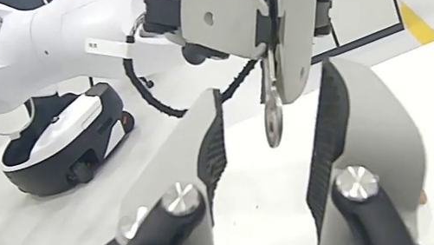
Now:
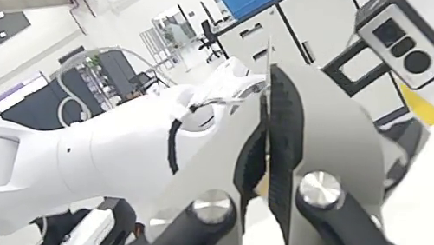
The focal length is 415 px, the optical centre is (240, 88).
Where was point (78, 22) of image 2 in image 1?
out of view
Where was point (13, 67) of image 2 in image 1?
out of view
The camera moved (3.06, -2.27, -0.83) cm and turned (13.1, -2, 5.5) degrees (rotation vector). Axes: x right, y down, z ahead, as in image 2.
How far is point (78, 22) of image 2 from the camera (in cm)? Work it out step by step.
Match in image 1: out of view, so can't triangulate
Depth ~ 665.9 cm
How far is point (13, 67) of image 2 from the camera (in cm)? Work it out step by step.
Match in image 1: out of view, so can't triangulate
Depth ~ 649.5 cm
